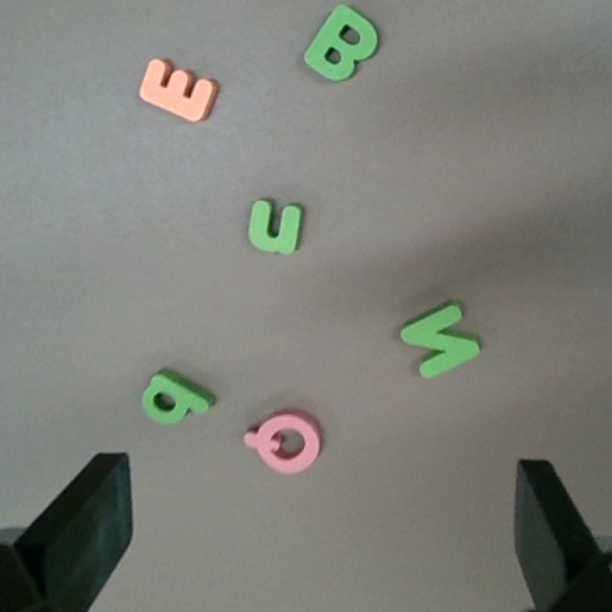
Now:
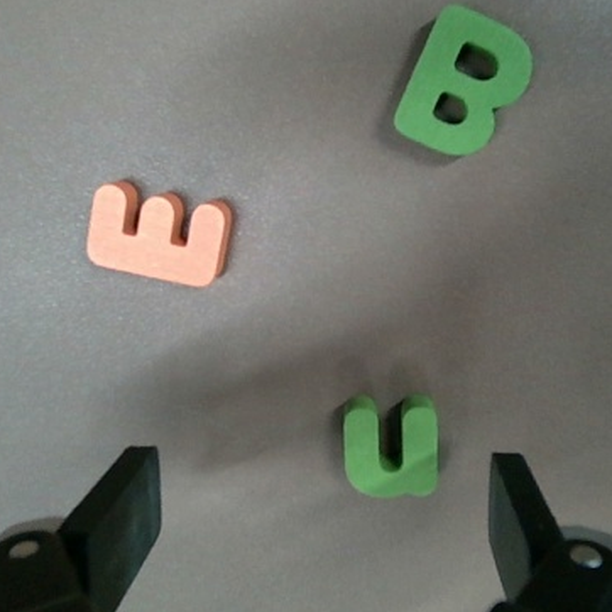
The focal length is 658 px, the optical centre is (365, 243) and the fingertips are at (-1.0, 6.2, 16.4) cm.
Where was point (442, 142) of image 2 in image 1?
[326, 72]
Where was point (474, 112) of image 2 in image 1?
[344, 60]
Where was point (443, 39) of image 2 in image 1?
[335, 20]
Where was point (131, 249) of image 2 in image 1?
[162, 94]
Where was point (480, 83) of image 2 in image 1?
[350, 46]
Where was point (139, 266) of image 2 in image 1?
[164, 104]
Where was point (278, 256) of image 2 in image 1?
[235, 114]
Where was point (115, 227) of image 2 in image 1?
[156, 82]
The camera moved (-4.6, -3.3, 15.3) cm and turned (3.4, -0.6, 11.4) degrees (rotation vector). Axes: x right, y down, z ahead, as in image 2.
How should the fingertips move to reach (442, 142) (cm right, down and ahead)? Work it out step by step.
Match in image 1: (326, 72)
Lens distortion: small
With the camera's turn undone = (326, 72) rotated by (-3.4, 0.6, -11.4) degrees = (305, 123)
Parallax in x = 305 - 442 = -137 px
Pixels from centre = 305 - 365 = -60 px
Depth = (focal length * move right - pixels from centre * move ahead) / parallax = (658 * (-4.6) - (-60) * 15.3) / (-137) = (-3026.8 - (-918)) / (-137) = -2108.8 / (-137) = 15.4 cm
Right of the camera = (x - centre x) * depth / focal length = (442 - 365) * 15.4 / 658 = 1.8 cm
Down from the camera = (y - centre y) * depth / focal length = (142 - 243) * 15.4 / 658 = -2.4 cm
Offset = (right, down, depth) - fingertips = (1.8, -2.4, 15.4) - (-1.0, 6.2, 16.4) = (2.8, -8.6, -1.0) cm
If I closed now, would that point be between the fingertips? no
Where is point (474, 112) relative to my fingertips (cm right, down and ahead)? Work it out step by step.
Match in image 1: (344, 60)
Lens distortion: small
With the camera's turn undone = (344, 60) rotated by (-3.4, 0.6, -11.4) degrees = (320, 108)
Parallax in x = 320 - 474 = -154 px
Pixels from centre = 320 - 365 = -45 px
Depth = (focal length * move right - pixels from centre * move ahead) / parallax = (658 * (-4.6) - (-45) * 15.3) / (-154) = (-3026.8 - (-688.5)) / (-154) = -2338.3 / (-154) = 15.2 cm
Right of the camera = (x - centre x) * depth / focal length = (474 - 365) * 15.2 / 658 = 2.5 cm
Down from the camera = (y - centre y) * depth / focal length = (112 - 243) * 15.2 / 658 = -3.0 cm
Offset = (right, down, depth) - fingertips = (2.5, -3.0, 15.2) - (-1.0, 6.2, 16.4) = (3.5, -9.2, -1.2) cm
If I closed now, would that point be between the fingertips? no
